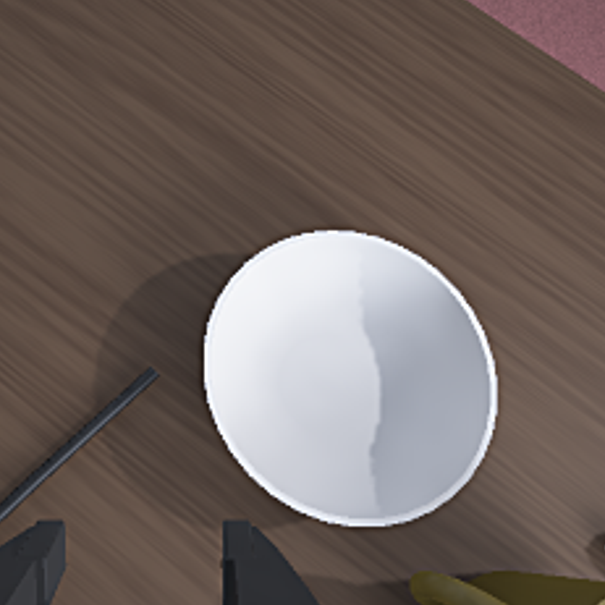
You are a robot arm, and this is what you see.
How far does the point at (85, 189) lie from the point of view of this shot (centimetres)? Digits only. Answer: 30.3
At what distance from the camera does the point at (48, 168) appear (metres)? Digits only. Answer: 0.302
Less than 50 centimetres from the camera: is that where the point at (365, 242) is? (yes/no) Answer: Yes
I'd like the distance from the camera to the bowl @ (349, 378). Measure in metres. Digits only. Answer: 0.300
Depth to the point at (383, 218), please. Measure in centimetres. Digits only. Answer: 34.8
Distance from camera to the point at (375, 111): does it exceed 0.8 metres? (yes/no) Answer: No
